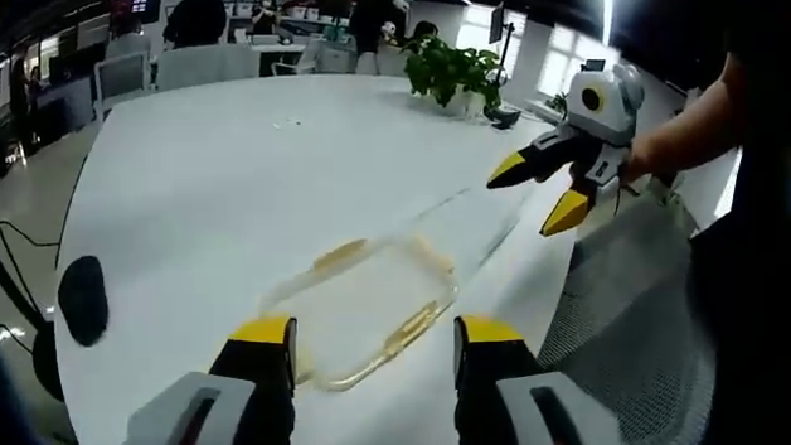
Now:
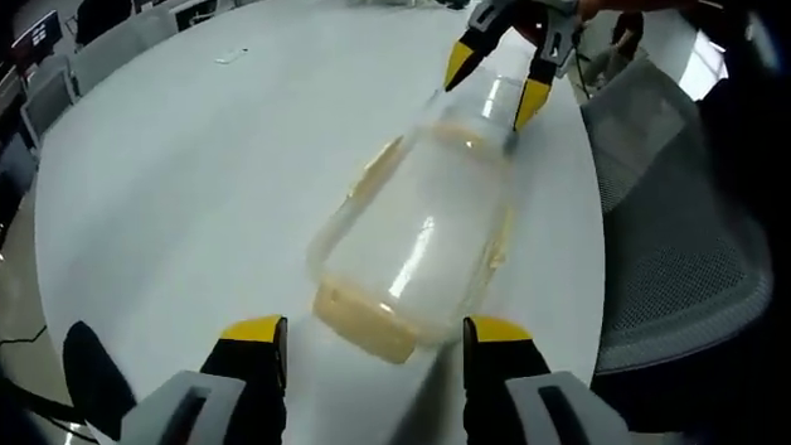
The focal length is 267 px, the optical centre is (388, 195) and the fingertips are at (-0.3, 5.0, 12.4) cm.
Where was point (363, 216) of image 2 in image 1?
[312, 288]
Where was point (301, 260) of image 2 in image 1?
[257, 301]
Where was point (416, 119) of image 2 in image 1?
[401, 226]
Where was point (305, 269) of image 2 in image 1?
[259, 304]
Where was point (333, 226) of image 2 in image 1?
[289, 286]
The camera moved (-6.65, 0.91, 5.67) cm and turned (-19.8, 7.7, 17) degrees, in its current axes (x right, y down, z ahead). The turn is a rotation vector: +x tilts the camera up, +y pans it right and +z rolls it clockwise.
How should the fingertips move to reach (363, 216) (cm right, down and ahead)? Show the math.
Match in image 1: (312, 288)
Lens distortion: small
With the camera's turn undone = (312, 288) rotated by (19.8, -7.7, -17) degrees = (295, 218)
Parallax in x = 295 − 363 = -68 px
Pixels from centre = 295 − 388 = -93 px
Depth = (focal length × move right − pixels from centre × move ahead) ÷ parallax = (267 × (-6.65) − (-93) × 5.67) ÷ (-68) = (-1775.55 − (-527.31)) ÷ (-68) = -1248.24 ÷ (-68) = 18.4 cm
Right of the camera = (x − centre x) × depth ÷ focal length = (363 − 388) × 18.4 ÷ 267 = -1.7 cm
Down from the camera = (y − centre y) × depth ÷ focal length = (216 − 195) × 18.4 ÷ 267 = 1.4 cm
From the fingertips = (right, down, depth) − fingertips = (-1.7, 1.4, 18.4) − (-0.3, 5.0, 12.4) = (-1.4, -3.6, 6.0) cm
If I closed now, would that point be between the fingertips? no
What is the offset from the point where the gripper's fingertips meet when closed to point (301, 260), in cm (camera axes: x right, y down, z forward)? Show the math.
Match in image 1: (257, 301)
Lens distortion: too large to triangulate
Depth ≈ 16.1 cm
Right of the camera ≈ -5.6 cm
Down from the camera ≈ 4.1 cm
From the fingertips = (right, down, depth) − fingertips = (-5.6, 4.1, 16.1) − (-0.3, 5.0, 12.4) = (-5.3, -0.9, 3.7) cm
If I closed now, would that point be between the fingertips? no
